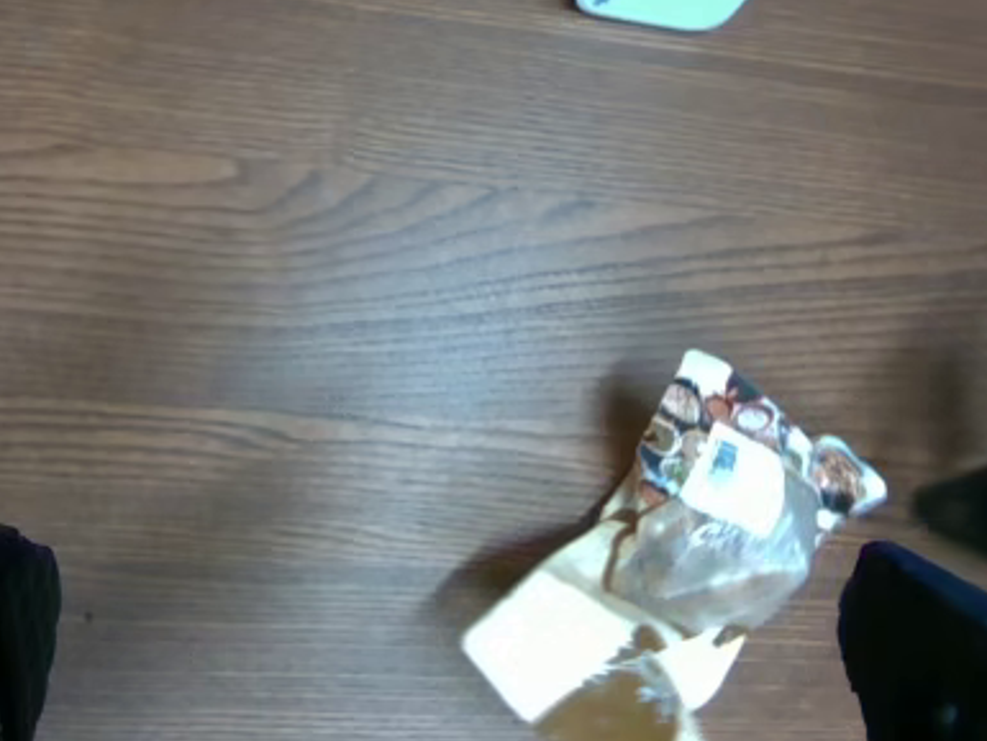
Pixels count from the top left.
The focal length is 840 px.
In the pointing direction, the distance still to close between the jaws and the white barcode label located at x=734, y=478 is 0.236 meters.
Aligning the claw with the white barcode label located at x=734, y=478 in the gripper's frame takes 0.137 meters to the right and 0.177 meters down.
